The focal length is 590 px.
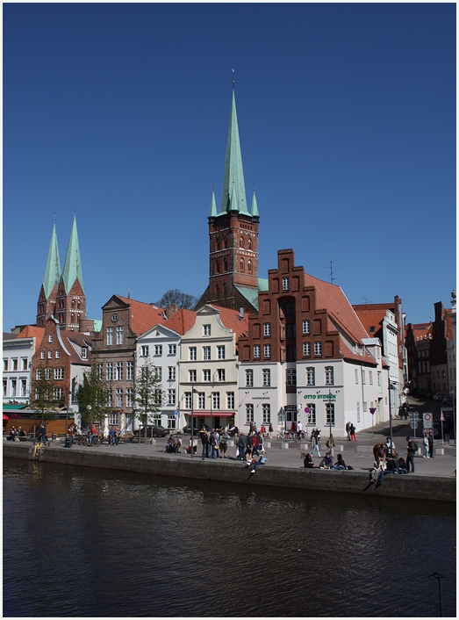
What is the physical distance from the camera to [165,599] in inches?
669

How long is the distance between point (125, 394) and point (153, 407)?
490 inches

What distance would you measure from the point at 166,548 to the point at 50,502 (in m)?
11.3

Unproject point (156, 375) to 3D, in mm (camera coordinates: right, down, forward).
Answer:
(-6919, 6210, 56281)

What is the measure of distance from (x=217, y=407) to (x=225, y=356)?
5.11 metres

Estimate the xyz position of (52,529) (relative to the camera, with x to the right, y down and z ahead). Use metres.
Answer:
(-7.53, 9.33, 25.16)

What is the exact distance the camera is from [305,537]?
76.3ft

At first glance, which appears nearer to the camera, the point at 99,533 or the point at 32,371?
the point at 99,533

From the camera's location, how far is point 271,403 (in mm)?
56531

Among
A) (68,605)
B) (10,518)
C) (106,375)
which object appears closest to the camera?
(68,605)

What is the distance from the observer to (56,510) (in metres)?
29.0

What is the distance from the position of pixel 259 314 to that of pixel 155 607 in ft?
141

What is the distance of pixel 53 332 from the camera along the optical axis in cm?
7138

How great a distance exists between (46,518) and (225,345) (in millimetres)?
34331

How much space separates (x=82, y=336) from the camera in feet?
253

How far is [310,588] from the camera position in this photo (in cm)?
1783

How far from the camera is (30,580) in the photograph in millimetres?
18875

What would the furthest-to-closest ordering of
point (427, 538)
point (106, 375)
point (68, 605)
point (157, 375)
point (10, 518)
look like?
1. point (106, 375)
2. point (157, 375)
3. point (10, 518)
4. point (427, 538)
5. point (68, 605)

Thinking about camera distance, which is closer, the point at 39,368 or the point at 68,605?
the point at 68,605

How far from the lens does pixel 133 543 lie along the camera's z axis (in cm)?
2286

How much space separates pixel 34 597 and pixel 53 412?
4432cm

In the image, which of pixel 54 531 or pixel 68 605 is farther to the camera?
pixel 54 531

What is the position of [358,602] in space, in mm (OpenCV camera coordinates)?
(3654, 8289, 16781)
